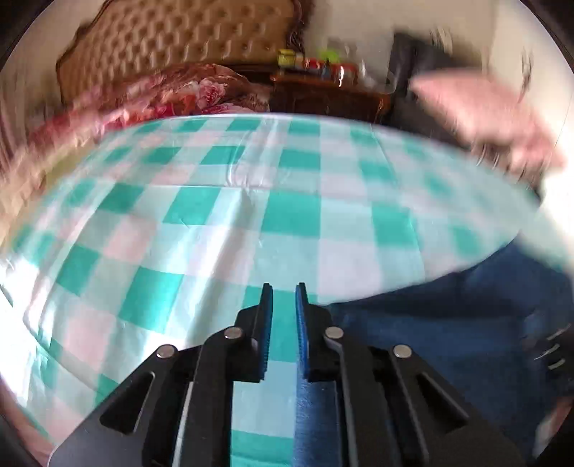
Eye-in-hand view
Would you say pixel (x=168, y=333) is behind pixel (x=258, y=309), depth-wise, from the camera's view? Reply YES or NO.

YES

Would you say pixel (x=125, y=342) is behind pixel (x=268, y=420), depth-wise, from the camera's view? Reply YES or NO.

YES

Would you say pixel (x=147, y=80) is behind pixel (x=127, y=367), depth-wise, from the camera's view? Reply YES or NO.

YES

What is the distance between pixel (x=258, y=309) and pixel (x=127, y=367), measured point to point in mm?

My estimate is 137mm.

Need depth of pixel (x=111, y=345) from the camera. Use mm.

Its depth is about 126mm.

